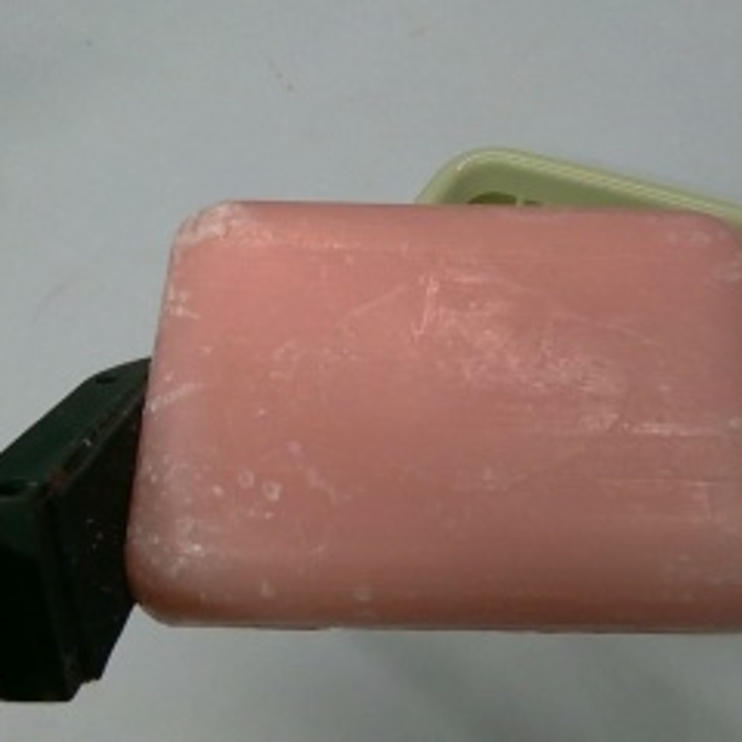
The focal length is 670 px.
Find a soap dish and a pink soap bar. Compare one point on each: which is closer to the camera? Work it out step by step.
Soap dish: pixel (490, 177), depth ≈ 23.2 cm
Pink soap bar: pixel (471, 440), depth ≈ 7.3 cm
Depths: 7.3 < 23.2
Closer: pink soap bar
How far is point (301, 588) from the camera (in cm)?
6.8
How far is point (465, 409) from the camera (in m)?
0.075
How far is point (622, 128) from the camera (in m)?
0.270
